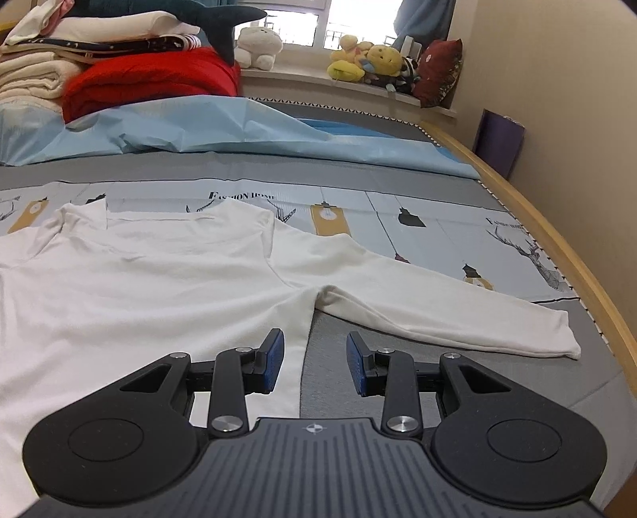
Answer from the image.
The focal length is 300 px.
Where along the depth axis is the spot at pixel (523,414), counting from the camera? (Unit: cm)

The spot at pixel (523,414) sits about 5.1 centimeters away.

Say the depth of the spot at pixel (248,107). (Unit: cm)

I'd say 66.6 centimeters.

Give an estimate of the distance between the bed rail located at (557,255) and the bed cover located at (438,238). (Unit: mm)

Roughly 339 millimeters.

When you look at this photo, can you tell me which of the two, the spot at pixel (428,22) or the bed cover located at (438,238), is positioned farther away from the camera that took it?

The spot at pixel (428,22), it's more distant.

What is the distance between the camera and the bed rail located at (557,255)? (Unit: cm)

53.1 centimeters from the camera.

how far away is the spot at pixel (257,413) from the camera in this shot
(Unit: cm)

It's 24.0 centimeters away.

